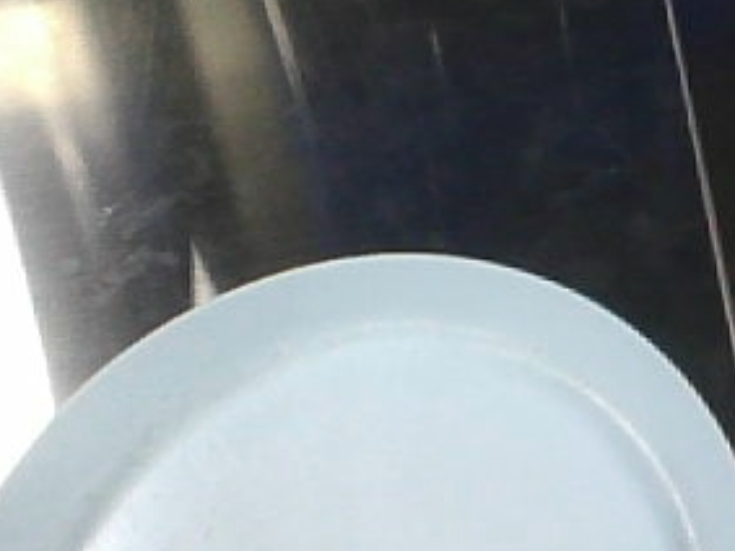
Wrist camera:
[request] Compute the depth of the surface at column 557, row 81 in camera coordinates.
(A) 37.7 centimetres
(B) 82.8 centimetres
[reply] A
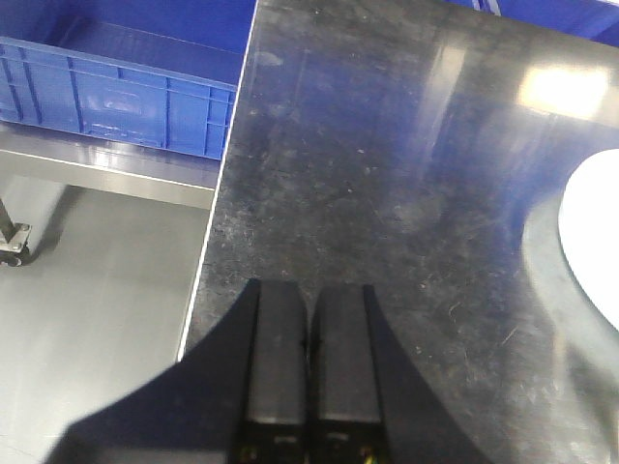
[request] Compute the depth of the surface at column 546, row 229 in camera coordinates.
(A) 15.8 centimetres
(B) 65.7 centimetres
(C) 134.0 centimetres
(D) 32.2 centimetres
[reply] D
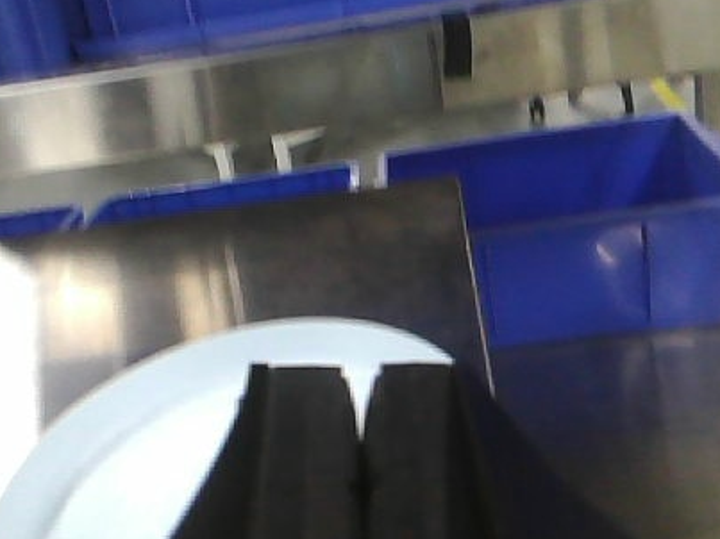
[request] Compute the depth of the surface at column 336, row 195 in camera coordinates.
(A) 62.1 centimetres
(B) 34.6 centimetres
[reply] A
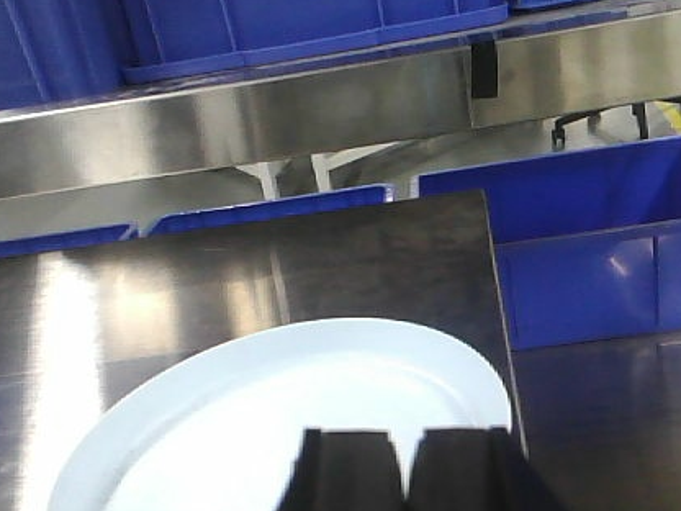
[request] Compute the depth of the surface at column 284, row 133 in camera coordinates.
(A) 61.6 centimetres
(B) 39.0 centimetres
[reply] A
